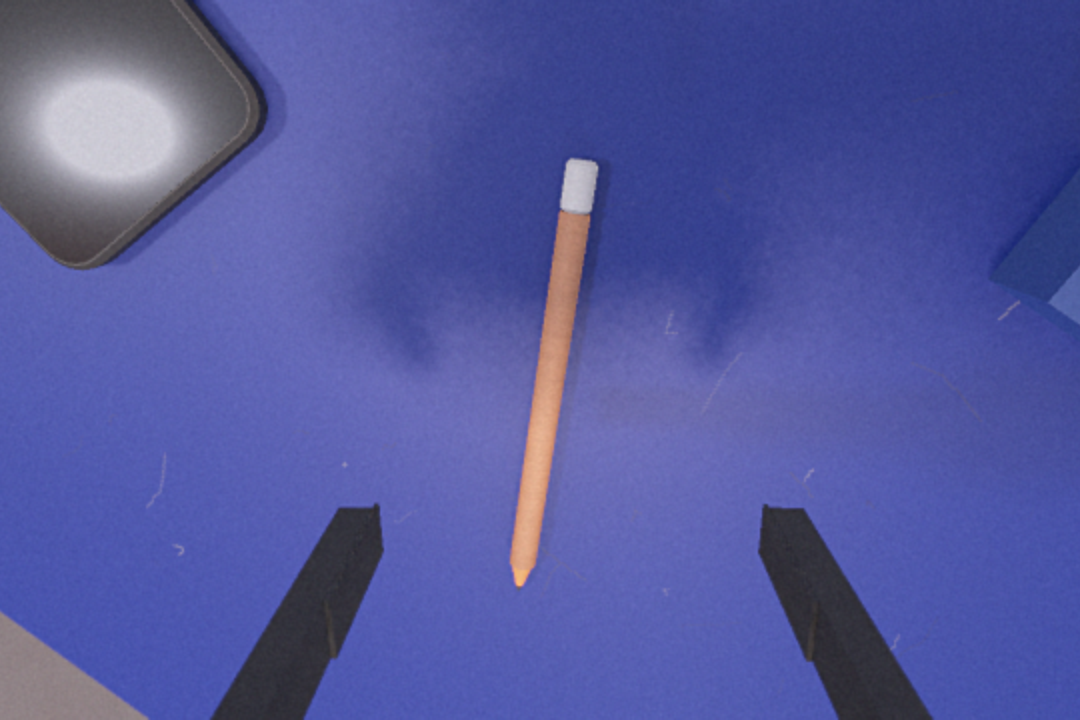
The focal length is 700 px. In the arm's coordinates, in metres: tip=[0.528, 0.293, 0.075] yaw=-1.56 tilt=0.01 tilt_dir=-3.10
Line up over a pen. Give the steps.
Pen: at (553, 361)
Where the gripper would land: (570, 394)
Error right in the picture ≈ -0.004 m
Error up in the picture ≈ 0.012 m
Picture right, in the arm's axes = (cos(yaw), sin(yaw)) = (cos(-1.56), sin(-1.56)) = (0.011, -1.000)
Picture up, in the arm's axes = (-sin(yaw), cos(yaw)) = (1.000, 0.011)
Move = error right * picture right + error up * picture up = -0.004 * (0.011, -1.000) + 0.012 * (1.000, 0.011) = (0.012, 0.004) m
New position = tip + move = (0.528, 0.293) + (0.012, 0.004) = (0.540, 0.297) m
Distance to move = sqrt(0.012^2 + 0.004^2) = 0.013 m
Already lined up (within 0.02 m)? 0.013 < 0.02, so yes
